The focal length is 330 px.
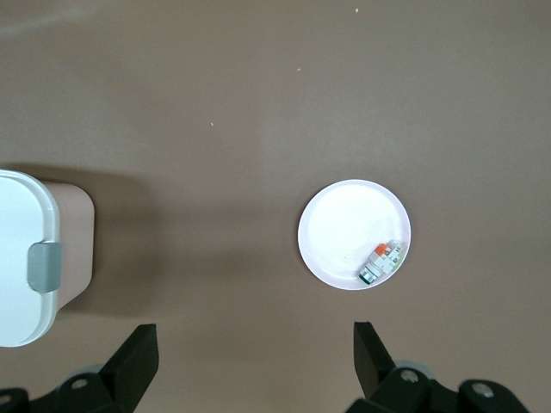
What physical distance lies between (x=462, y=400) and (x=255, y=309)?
0.51 meters

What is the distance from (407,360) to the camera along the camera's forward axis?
1.916 feet

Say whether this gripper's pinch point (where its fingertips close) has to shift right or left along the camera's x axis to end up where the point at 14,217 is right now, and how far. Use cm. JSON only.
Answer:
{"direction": "left", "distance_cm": 32.7}

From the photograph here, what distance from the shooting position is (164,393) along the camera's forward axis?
0.61m

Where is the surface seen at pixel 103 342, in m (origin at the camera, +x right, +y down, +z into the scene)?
(-0.317, 0.245, 0.603)

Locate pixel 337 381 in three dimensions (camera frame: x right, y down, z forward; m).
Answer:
(0.107, 0.312, 0.593)

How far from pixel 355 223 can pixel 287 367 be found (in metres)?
0.29

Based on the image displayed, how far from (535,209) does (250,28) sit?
556 mm

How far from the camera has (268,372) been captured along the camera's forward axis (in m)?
0.60

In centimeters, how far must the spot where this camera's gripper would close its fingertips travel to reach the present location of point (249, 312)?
44.2

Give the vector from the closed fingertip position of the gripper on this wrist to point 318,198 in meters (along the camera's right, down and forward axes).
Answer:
(0.078, -0.075, 0.385)

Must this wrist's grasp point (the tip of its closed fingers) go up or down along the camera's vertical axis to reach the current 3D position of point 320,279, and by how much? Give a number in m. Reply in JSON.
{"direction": "down", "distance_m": 0.060}

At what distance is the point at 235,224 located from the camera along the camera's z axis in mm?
571

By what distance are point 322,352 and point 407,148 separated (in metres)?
0.38

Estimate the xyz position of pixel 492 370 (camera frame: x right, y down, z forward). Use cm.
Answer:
(37.7, 28.6, 58.0)

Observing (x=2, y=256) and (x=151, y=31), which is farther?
(x=151, y=31)

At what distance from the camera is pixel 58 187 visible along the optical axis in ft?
1.63

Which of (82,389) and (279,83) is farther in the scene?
(279,83)

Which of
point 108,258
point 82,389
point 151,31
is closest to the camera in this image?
point 82,389

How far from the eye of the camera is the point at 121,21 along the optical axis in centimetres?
54.2

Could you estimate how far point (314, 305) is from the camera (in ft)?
1.90

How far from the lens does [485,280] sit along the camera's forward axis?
564mm

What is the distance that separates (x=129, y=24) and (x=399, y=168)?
50.4 centimetres

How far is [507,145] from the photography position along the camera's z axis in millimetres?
540

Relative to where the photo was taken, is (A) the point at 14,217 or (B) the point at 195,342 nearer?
(A) the point at 14,217

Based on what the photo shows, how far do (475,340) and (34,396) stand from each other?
0.81 meters

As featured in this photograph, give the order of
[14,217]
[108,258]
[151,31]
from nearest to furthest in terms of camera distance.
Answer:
[14,217] < [151,31] < [108,258]
